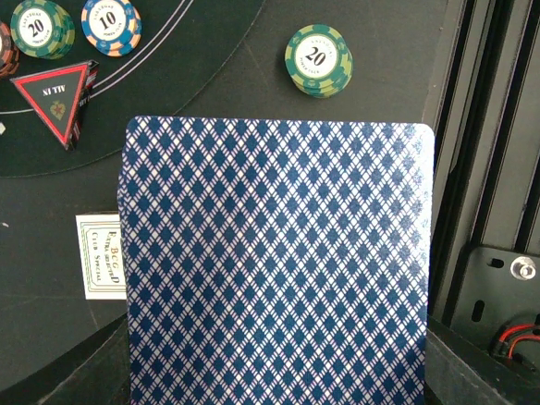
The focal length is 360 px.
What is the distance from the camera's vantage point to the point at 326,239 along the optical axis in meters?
0.076

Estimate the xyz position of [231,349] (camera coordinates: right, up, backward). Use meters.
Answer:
(-0.008, -0.031, -0.077)

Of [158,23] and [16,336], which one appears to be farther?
[16,336]

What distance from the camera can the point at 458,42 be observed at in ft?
0.816

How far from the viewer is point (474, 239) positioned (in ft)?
0.823

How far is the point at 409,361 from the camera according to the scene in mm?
77

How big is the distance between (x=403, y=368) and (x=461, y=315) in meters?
0.211

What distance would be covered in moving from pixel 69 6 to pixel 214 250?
0.922 feet

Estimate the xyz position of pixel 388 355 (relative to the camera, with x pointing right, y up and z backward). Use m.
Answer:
(0.026, -0.033, -0.077)

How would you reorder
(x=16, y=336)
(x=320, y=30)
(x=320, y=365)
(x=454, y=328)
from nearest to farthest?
(x=320, y=365) < (x=320, y=30) < (x=454, y=328) < (x=16, y=336)

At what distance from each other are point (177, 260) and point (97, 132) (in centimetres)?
23.8

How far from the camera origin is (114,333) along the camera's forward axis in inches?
2.97

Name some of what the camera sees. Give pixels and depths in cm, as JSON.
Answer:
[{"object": "blue-backed deck", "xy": [278, 274], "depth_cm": 7.6}]

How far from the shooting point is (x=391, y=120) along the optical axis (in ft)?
0.814

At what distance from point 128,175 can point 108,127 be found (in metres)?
0.224

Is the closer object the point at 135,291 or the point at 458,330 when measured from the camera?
the point at 135,291

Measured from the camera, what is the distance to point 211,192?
0.251 ft

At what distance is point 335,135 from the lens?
76mm
